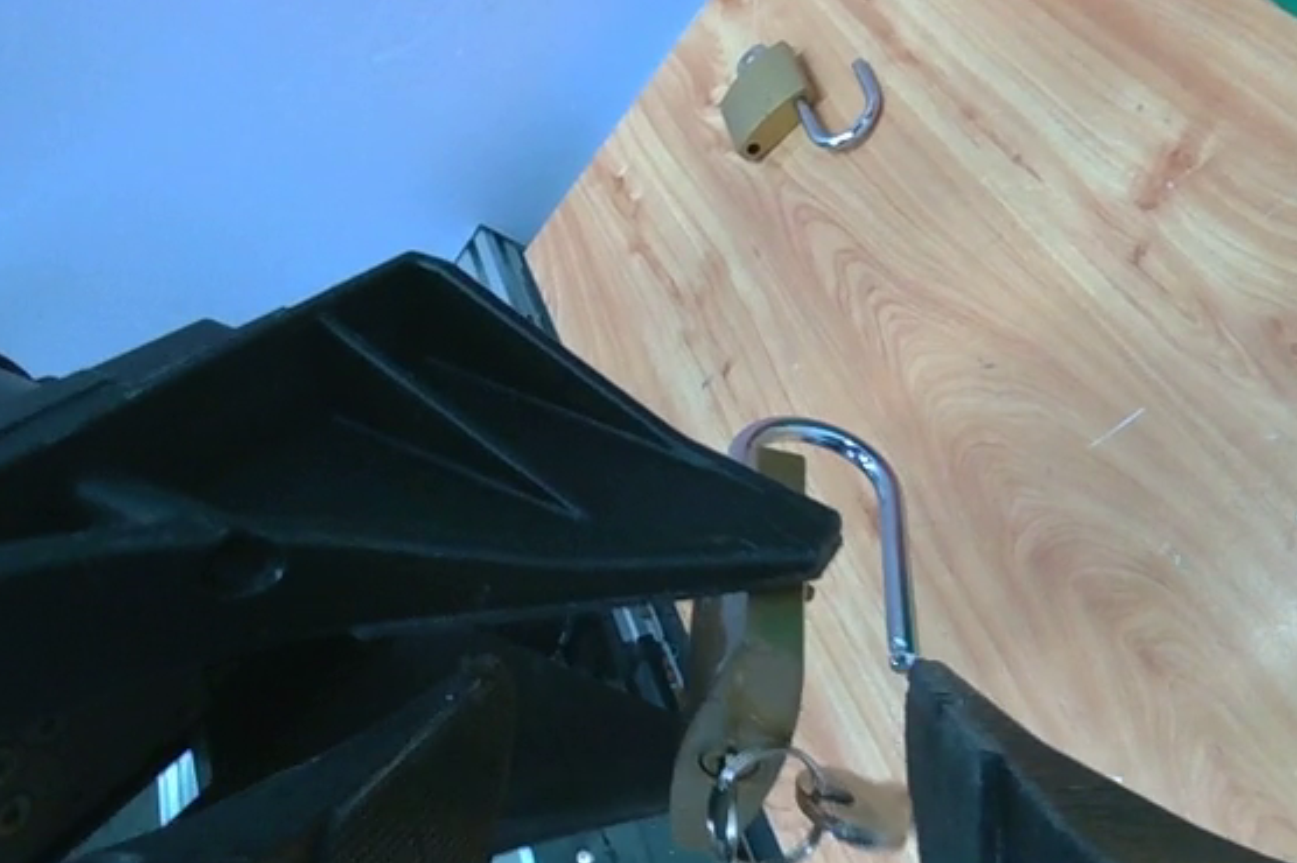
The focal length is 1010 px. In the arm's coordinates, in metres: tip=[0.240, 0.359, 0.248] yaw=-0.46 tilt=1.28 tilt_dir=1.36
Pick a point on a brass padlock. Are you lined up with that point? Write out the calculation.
Brass padlock: pixel (770, 80)
Going straight down, the gripper lands at: (713, 684)
Gap right in the image ≈ -0.153 m (measured parallel to the ground, though from here the point appears right of the landing spot)
Gap up in the image ≈ 0.358 m
Image right, in the arm's axes = (cos(yaw), sin(yaw)) = (cos(-0.46), sin(-0.46)) = (0.896, -0.444)
Image up, in the arm's axes = (-sin(yaw), cos(yaw)) = (0.444, 0.896)
Move = gap right * image right + gap up * image up = -0.153 * (0.896, -0.444) + 0.358 * (0.444, 0.896) = (0.022, 0.389) m
New position = tip + move = (0.240, 0.359) + (0.022, 0.389) = (0.262, 0.748) m
Distance to move = sqrt(0.022^2 + 0.389^2) = 0.390 m
Lined up (within 0.02 m)? 0.390 >= 0.02, so no
